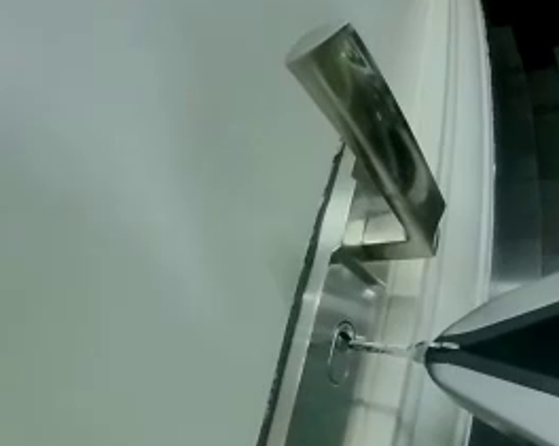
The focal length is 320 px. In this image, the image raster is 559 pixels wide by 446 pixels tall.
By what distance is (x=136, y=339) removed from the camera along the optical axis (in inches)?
4.35

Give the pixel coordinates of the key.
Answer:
[384, 345]

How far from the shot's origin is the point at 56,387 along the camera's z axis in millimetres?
87

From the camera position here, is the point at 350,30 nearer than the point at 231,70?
Yes

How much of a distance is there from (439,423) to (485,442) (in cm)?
23.7

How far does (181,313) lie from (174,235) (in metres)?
0.032

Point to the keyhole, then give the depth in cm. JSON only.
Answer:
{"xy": [341, 345], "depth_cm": 17.3}

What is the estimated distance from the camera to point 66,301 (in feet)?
0.319

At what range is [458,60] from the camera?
0.393 metres

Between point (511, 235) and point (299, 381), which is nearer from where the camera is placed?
point (299, 381)

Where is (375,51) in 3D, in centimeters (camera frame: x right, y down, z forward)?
(8.1, -16.0, 28.5)

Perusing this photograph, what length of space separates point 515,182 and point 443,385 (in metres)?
0.555

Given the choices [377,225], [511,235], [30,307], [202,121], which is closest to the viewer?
[30,307]

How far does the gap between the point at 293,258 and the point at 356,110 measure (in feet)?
0.281

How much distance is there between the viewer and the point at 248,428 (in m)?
0.133

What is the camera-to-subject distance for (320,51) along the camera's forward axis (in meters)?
0.104

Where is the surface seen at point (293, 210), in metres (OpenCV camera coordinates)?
(0.007, -0.007, 0.182)

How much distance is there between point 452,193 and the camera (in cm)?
28.5

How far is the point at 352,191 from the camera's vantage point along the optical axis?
198 mm
